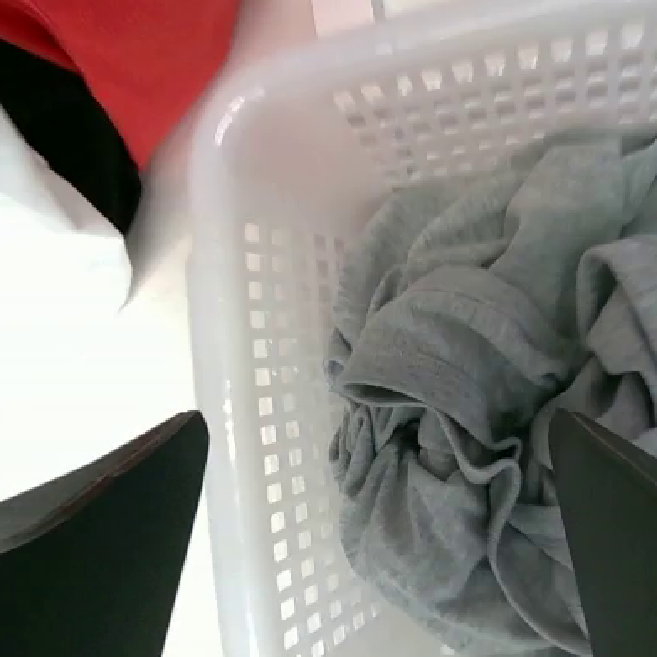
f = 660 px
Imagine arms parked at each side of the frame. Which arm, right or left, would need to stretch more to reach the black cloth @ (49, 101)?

right

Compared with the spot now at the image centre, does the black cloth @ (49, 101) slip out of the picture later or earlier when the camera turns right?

earlier

